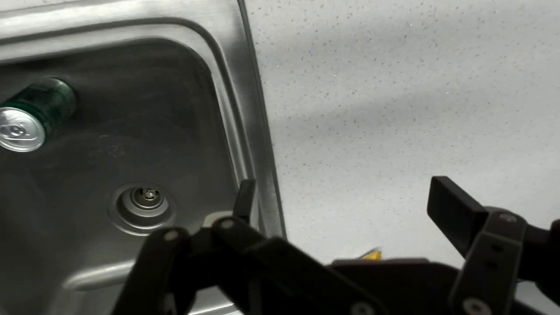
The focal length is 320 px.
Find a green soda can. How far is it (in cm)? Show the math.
Position in the image: (36, 110)
Edge pixels: (19, 92), (49, 137)
Span in pixels = sqrt((49 - 19)^2 + (137 - 92)^2) = 54 px
True span: about 5.8 cm
Depth = focal length * true span / span in pixels = 320 * 5.8 / 54 = 34.4 cm
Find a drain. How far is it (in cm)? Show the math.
Position in the image: (142, 207)
Edge pixels: (108, 208), (176, 208)
Span in pixels = 176 - 108 = 68 px
True span: about 11.2 cm
Depth = focal length * true span / span in pixels = 320 * 11.2 / 68 = 52.7 cm
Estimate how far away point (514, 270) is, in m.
0.086
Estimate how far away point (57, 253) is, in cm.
57.3
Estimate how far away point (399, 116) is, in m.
0.402
